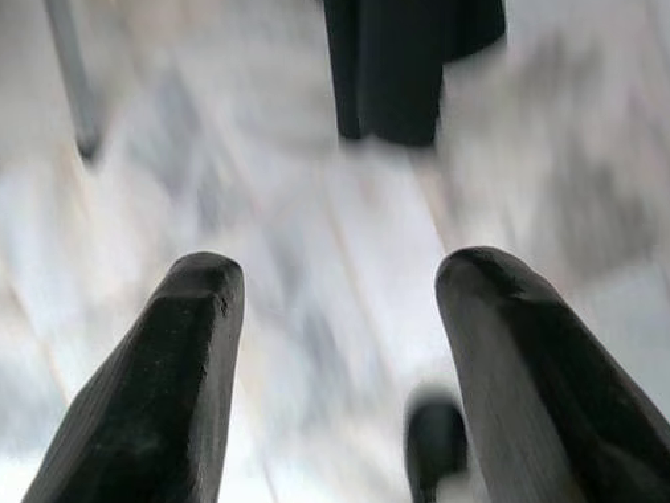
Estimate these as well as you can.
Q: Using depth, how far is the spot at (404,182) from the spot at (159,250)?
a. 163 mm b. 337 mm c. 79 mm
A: b
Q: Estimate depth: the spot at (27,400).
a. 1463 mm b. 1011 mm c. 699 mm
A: c
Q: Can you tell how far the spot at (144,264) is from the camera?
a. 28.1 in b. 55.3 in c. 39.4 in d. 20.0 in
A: a
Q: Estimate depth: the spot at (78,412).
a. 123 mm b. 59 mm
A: b
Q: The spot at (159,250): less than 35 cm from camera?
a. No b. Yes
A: a
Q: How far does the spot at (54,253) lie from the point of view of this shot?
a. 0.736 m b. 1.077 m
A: a
